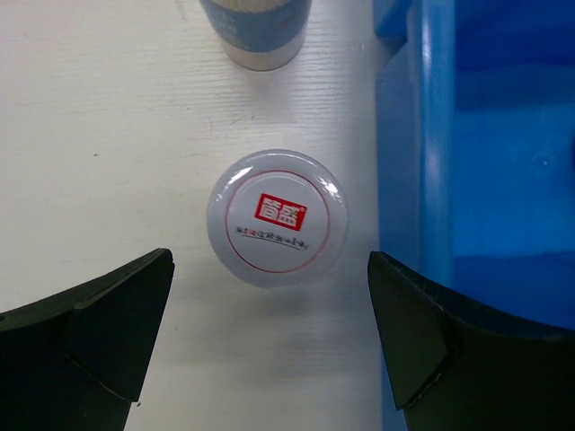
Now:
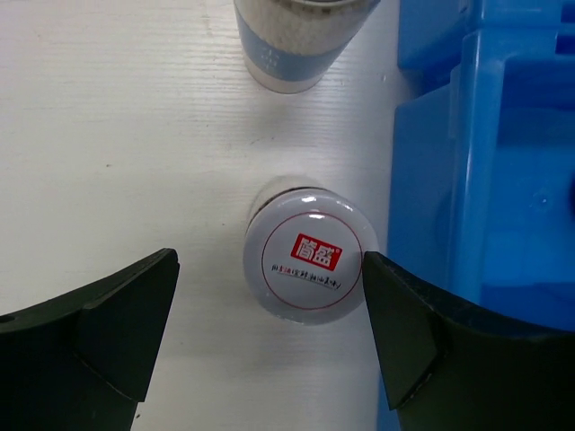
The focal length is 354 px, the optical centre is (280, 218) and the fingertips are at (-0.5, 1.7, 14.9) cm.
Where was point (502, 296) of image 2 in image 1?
[502, 268]
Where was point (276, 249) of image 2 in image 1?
[239, 211]
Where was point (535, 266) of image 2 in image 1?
[539, 235]
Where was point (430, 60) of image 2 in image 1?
[400, 20]
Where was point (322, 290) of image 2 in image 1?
[289, 252]
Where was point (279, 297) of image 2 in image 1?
[247, 262]
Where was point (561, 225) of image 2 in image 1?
[566, 189]
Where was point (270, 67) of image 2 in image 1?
[233, 37]
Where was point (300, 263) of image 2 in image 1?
[265, 224]
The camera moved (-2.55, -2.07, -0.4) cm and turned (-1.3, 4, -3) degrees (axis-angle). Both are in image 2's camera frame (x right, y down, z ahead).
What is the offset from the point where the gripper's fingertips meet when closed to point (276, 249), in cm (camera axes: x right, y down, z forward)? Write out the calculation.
Same point in image 1: (239, 211)
Lens distortion: small
Corrected for the turn = (239, 211) rotated by (1.3, -4, 3) degrees = (214, 200)
Parallax in x = 214 - 276 = -62 px
Pixels from centre = 214 - 280 = -66 px
Depth = (focal length · move right - pixels from centre · move ahead) / parallax = (354 · (-2.55) - (-66) · (-0.4)) / (-62) = (-902.7 - 26.4) / (-62) = -929.1 / (-62) = 15.0 cm
Right of the camera = (x - centre x) · depth / focal length = (276 - 280) · 15.0 / 354 = -0.2 cm
Down from the camera = (y - centre y) · depth / focal length = (249 - 218) · 15.0 / 354 = 1.3 cm
From the fingertips = (right, down, depth) - fingertips = (-0.2, 1.3, 15.0) - (-0.5, 1.7, 14.9) = (0.3, -0.4, 0.1) cm
If I closed now, would that point be between the fingertips? yes
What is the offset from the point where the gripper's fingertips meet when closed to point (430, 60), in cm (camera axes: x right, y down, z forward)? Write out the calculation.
Same point in image 1: (400, 20)
Lens distortion: small
Corrected for the turn = (400, 20) rotated by (1.3, -4, 3) degrees = (385, 20)
Parallax in x = 385 - 430 = -45 px
Pixels from centre = 385 - 280 = 105 px
Depth = (focal length · move right - pixels from centre · move ahead) / parallax = (354 · (-2.55) - 105 · (-0.4)) / (-45) = (-902.7 - (-42)) / (-45) = -860.7 / (-45) = 19.1 cm
Right of the camera ≈ 8.2 cm
Down from the camera ≈ -8.7 cm
From the fingertips = (right, down, depth) - fingertips = (8.2, -8.7, 19.1) - (-0.5, 1.7, 14.9) = (8.7, -10.4, 4.2) cm
If I closed now, would that point be between the fingertips? no
